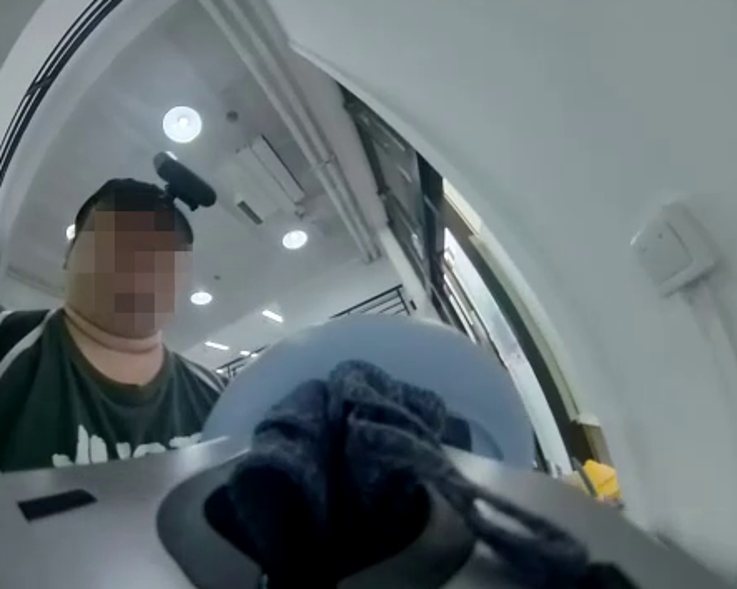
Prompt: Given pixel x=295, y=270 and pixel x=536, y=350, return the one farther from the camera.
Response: Pixel x=295, y=270

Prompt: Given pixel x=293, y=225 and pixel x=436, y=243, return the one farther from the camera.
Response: Pixel x=293, y=225

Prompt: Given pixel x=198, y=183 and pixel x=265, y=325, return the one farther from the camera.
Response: Pixel x=265, y=325

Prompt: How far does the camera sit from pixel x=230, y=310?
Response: 5.49 m

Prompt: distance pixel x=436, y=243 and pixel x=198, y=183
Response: 2.44 m

